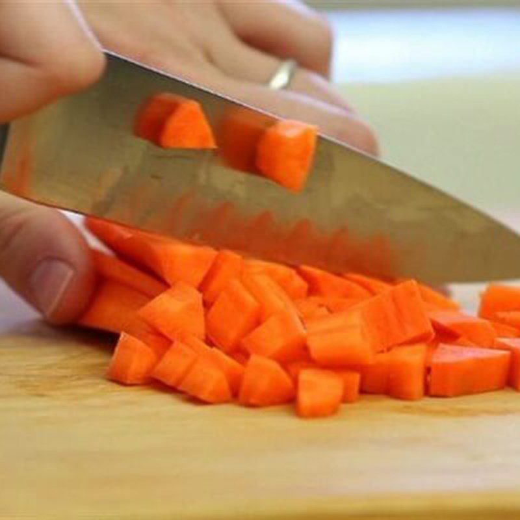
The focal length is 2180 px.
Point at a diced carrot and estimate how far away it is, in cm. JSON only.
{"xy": [467, 370], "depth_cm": 58.0}
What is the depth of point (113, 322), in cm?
60.8
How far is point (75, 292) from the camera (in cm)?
61.0
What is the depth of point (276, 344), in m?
0.575
